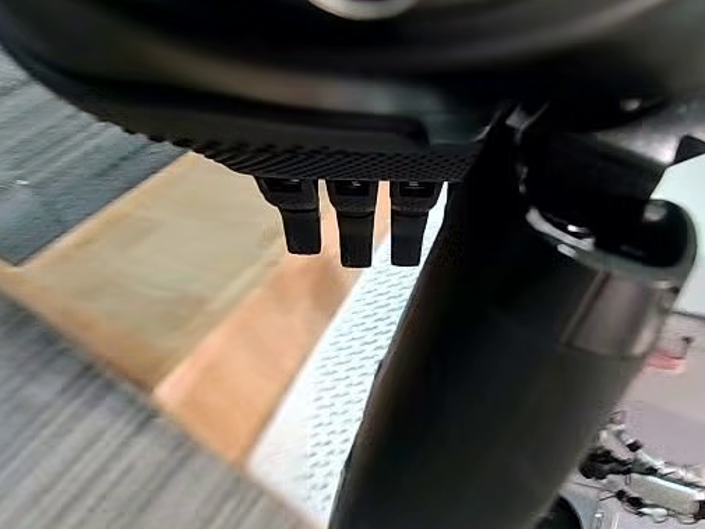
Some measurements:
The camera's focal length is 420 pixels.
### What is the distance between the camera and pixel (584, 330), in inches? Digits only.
2.6

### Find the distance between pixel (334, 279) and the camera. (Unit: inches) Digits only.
17.2

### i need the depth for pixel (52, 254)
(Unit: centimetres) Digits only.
57.0

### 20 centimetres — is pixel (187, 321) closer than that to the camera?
No

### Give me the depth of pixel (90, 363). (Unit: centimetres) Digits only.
71.9

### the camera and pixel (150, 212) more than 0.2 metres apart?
Yes

